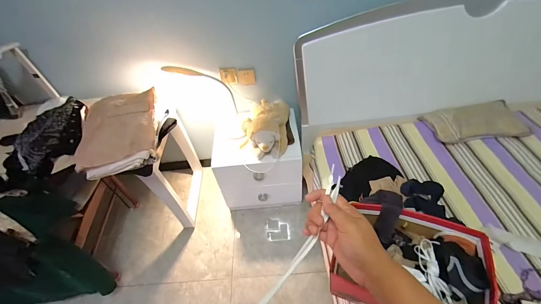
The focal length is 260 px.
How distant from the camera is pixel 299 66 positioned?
122.4cm

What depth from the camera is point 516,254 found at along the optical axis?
89.3cm

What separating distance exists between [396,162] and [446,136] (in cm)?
28.4

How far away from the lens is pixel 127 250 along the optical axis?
151.3 cm

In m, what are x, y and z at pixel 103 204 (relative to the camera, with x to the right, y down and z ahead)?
(-0.878, 0.274, 1.342)

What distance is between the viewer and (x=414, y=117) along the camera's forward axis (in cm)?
137.6

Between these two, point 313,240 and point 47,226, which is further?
point 47,226

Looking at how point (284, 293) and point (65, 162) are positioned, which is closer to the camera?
point (65, 162)

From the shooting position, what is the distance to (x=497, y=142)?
1.235 metres

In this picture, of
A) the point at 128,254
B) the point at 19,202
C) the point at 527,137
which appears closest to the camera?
the point at 19,202

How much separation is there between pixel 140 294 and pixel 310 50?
4.857 feet

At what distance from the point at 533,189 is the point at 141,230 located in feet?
6.568

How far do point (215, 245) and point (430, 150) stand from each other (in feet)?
4.132

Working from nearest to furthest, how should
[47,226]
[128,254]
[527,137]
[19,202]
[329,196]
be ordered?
[329,196], [19,202], [47,226], [527,137], [128,254]

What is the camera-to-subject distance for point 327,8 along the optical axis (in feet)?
5.188

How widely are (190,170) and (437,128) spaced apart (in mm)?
1533

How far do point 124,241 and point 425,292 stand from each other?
1.685 metres

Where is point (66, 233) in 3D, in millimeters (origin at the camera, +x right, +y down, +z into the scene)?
(-880, 351, 1103)

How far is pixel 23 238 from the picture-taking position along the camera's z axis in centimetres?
85.7

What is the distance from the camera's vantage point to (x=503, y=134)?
1240mm

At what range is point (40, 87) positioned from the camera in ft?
4.245

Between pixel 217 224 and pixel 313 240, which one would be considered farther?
pixel 217 224

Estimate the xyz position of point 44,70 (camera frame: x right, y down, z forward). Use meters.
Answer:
(-1.665, -0.603, 1.881)
